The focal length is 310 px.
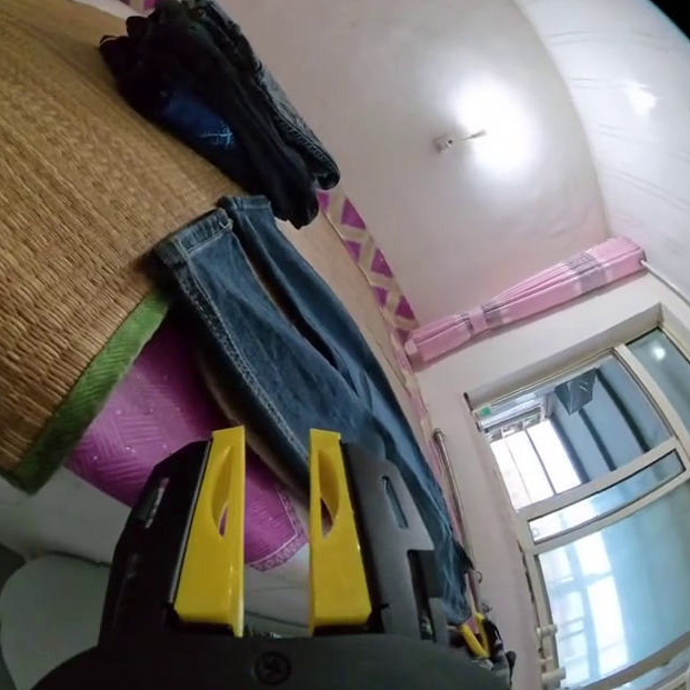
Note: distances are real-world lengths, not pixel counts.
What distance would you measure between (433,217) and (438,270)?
41.4cm

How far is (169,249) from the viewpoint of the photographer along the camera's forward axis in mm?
189

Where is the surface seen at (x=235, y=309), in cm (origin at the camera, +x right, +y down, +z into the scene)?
(-8.8, -3.2, 24.8)

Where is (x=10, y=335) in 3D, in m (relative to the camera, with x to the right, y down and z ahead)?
(-0.138, -0.016, 0.085)

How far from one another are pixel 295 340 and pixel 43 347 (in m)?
0.241

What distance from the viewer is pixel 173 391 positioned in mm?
176

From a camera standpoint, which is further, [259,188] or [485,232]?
[485,232]

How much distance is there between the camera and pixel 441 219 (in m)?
2.212

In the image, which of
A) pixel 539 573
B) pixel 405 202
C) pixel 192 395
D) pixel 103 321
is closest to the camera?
pixel 103 321

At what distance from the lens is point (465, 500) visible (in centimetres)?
160.6

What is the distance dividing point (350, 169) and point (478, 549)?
2377mm

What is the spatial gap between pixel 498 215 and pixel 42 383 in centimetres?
261.6

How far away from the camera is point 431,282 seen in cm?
249.1

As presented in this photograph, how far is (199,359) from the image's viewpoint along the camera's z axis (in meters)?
0.198

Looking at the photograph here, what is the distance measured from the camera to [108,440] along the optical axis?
0.120 meters

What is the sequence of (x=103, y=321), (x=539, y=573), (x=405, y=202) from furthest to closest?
1. (x=405, y=202)
2. (x=539, y=573)
3. (x=103, y=321)

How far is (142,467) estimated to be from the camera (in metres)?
0.133

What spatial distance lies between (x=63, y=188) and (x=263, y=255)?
0.272m

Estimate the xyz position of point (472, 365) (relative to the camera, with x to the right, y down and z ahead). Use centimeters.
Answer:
(94.6, 10.8, 228.0)

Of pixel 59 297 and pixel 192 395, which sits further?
pixel 192 395

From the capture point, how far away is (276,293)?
15.97 inches

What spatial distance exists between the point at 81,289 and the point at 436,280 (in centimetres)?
254.3
